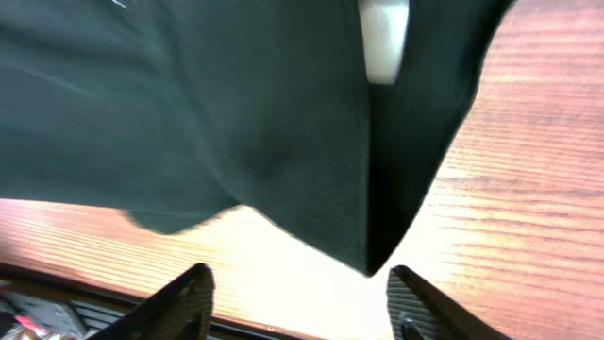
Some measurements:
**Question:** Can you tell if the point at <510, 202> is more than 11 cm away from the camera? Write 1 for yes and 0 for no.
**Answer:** 1

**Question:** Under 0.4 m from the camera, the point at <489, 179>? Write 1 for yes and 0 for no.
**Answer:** 1

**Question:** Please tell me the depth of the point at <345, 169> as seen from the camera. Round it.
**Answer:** Around 15 cm.

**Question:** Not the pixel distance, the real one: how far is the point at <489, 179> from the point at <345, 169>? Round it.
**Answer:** They're about 8 cm apart.

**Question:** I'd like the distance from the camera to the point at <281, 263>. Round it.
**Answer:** 23 cm from the camera.

